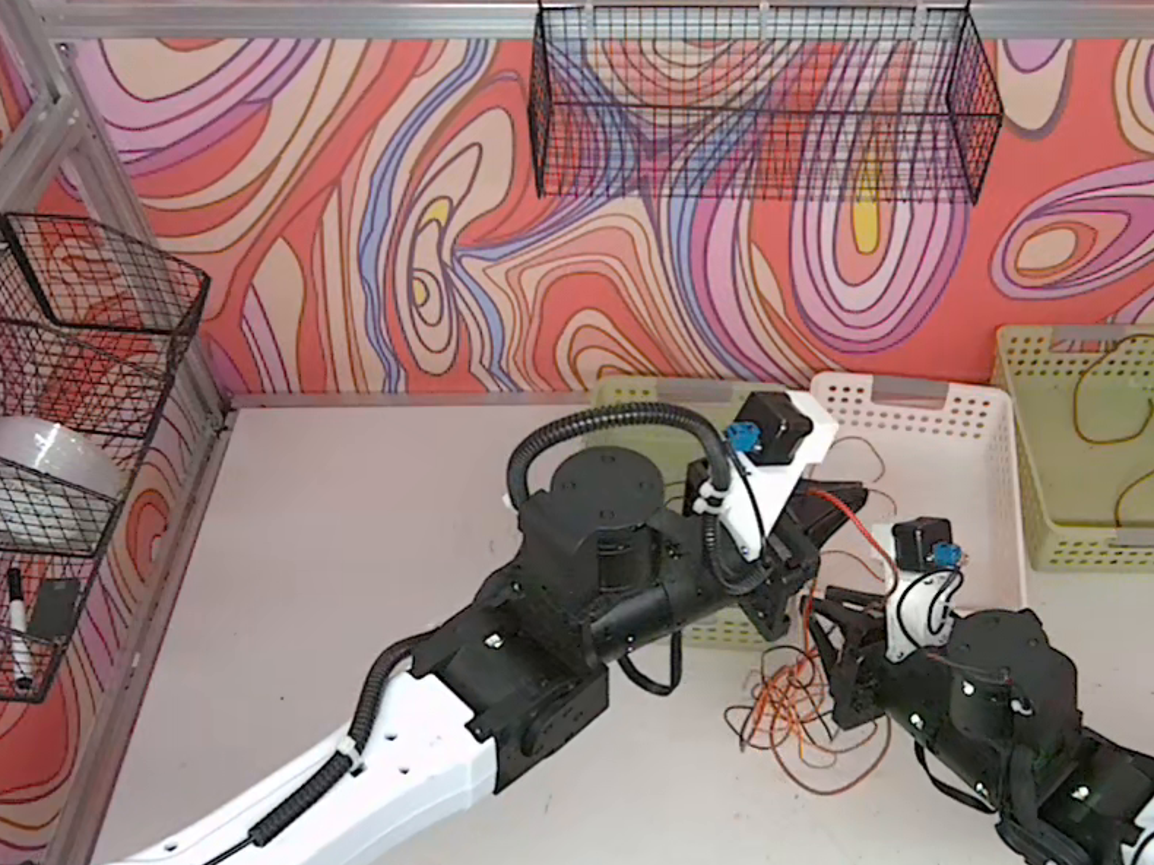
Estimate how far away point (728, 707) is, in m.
0.894
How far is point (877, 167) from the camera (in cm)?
106.6
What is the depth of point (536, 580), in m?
0.550
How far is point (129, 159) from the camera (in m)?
1.034
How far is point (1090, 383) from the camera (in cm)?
124.9
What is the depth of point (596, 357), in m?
1.238
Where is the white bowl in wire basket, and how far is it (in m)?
(25, 472), 0.707 m
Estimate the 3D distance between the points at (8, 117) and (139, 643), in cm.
49.7
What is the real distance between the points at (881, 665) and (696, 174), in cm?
58.8
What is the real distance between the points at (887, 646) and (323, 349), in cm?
80.0
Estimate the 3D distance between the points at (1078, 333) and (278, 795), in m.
1.045
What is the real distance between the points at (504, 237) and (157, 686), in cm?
55.6
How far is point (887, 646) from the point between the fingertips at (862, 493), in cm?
10.8
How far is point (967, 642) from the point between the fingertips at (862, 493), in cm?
11.3
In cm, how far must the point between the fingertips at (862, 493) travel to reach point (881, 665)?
12.2
